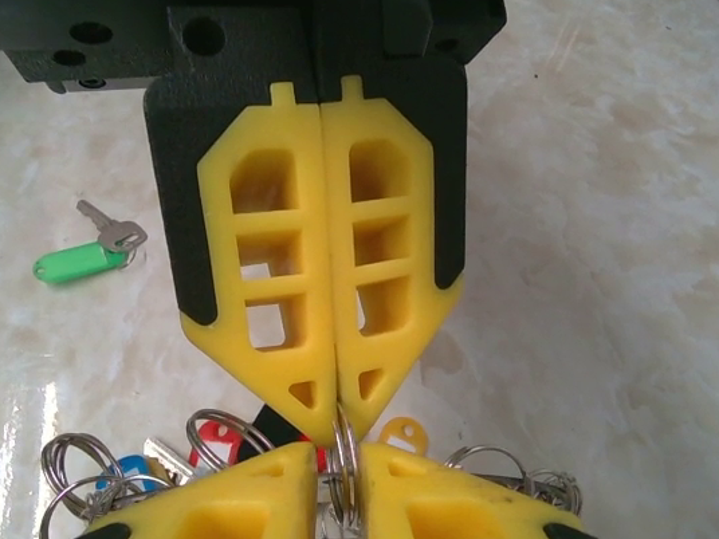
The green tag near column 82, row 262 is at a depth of 28 centimetres.
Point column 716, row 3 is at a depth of 56 centimetres.
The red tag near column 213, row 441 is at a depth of 24 centimetres.
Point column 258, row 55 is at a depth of 8 centimetres.
